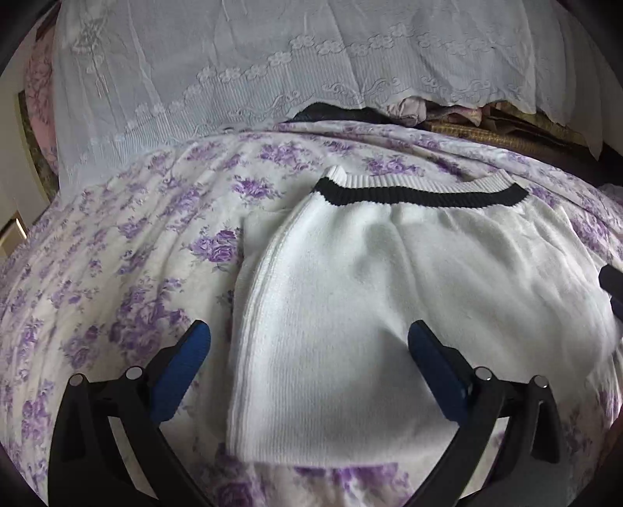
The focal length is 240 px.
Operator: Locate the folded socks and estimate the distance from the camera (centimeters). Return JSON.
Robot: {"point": null, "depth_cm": null}
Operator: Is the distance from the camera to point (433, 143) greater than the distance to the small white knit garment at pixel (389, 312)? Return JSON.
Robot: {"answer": true}
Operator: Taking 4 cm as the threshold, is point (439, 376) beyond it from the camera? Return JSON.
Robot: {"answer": true}
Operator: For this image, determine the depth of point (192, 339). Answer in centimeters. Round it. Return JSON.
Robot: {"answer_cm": 9}
